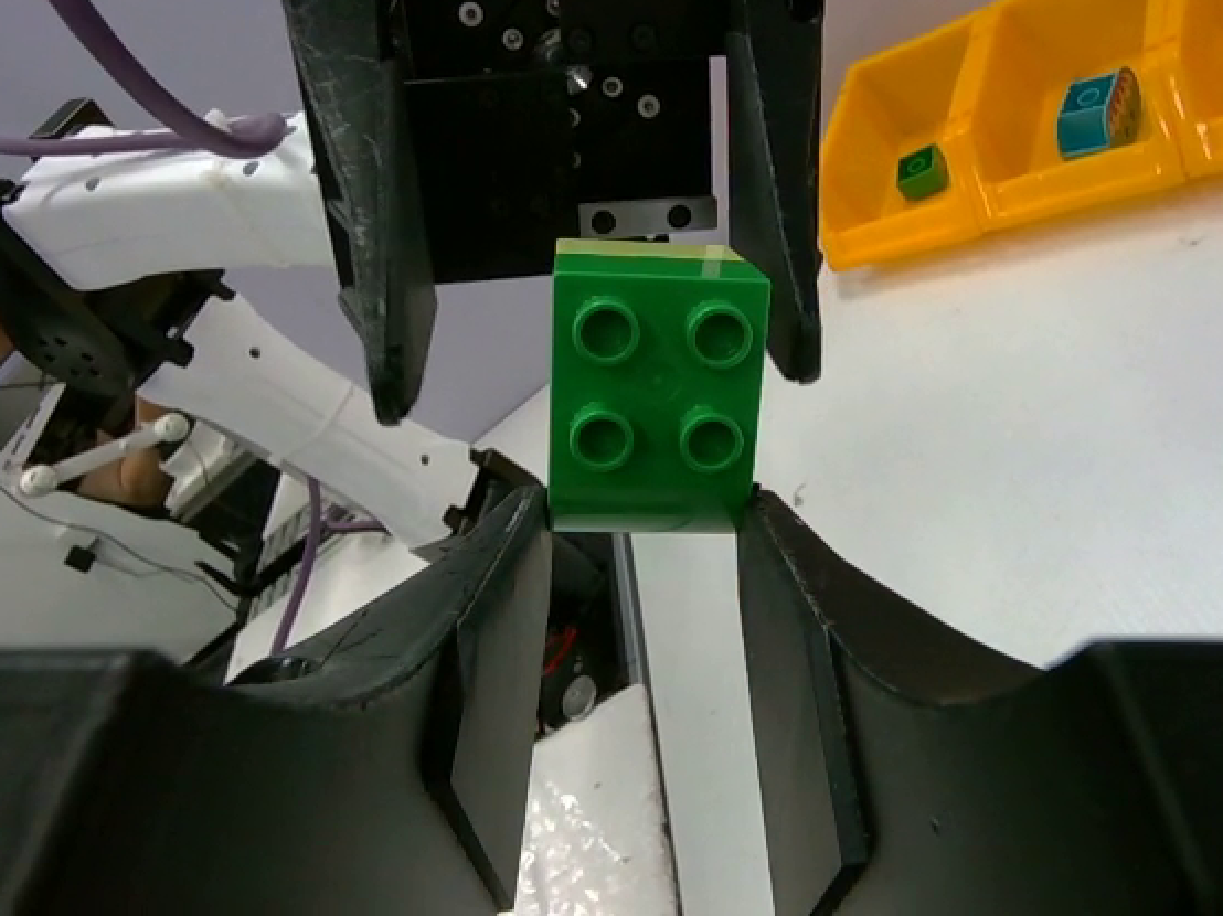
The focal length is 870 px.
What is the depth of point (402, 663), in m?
0.074
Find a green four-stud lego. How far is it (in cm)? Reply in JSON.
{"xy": [658, 325], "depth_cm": 12.7}
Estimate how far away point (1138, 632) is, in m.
0.385
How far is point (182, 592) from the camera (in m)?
2.862
